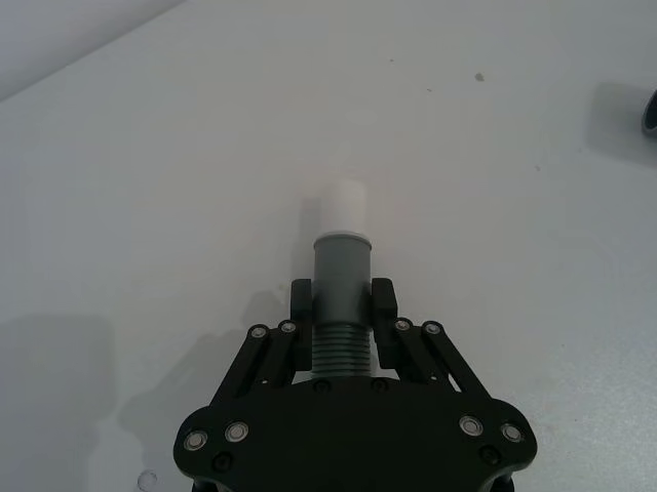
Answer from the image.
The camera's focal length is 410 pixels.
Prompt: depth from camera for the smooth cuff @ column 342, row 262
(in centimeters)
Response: Roughly 16.6 cm.

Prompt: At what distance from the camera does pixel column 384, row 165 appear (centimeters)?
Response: I'd say 20.0 cm.

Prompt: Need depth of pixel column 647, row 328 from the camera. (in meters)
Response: The depth is 0.175 m.

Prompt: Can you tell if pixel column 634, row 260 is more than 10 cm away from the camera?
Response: yes

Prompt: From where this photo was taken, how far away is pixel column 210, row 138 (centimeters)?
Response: It's roughly 20.8 cm from the lens.

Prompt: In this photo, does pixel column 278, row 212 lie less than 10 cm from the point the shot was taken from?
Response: no

